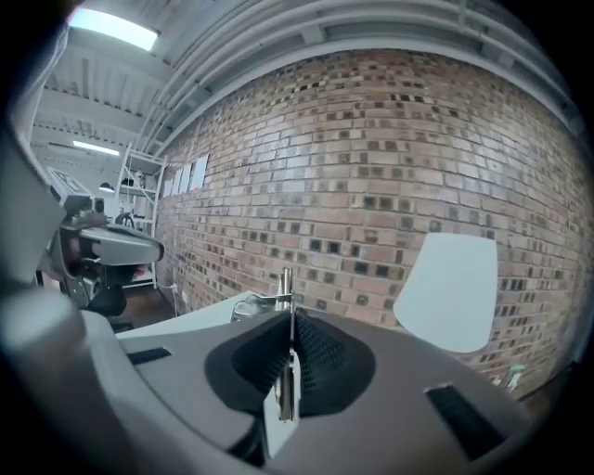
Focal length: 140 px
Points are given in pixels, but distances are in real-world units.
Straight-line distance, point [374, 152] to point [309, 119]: 361 mm.
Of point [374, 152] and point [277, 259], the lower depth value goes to point [374, 152].
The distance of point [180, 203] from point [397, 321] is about 1753 mm.
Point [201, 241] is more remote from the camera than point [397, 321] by 491 mm.
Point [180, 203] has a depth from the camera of 1095 mm.
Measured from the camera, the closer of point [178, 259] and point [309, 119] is point [309, 119].
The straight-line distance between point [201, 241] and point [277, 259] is 657 mm.
